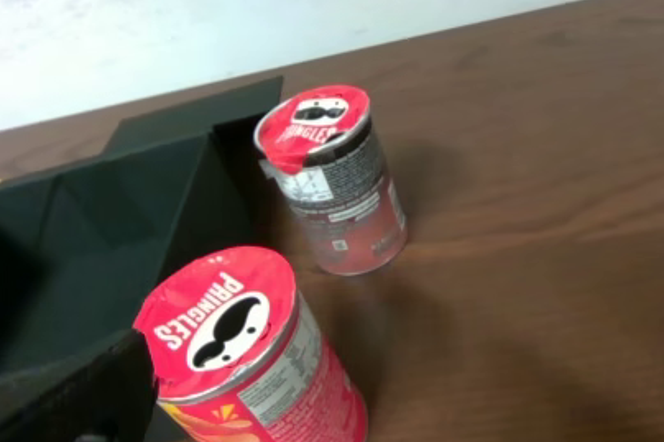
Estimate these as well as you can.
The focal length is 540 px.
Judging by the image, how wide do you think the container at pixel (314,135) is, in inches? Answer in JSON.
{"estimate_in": 2.4}
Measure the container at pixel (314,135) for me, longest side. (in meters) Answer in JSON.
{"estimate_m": 0.117}
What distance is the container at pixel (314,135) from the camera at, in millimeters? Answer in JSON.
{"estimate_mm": 291}
